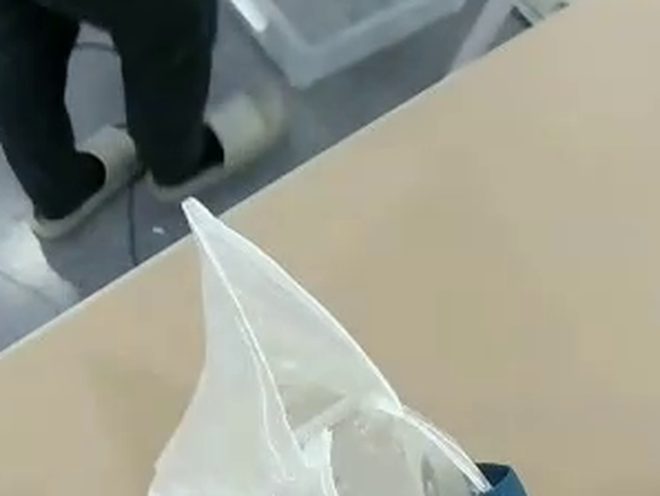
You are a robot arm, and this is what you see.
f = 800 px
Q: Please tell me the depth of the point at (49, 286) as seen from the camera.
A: 135.3 cm
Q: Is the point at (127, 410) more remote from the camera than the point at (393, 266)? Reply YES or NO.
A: NO
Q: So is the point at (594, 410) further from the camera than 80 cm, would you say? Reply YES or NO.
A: NO
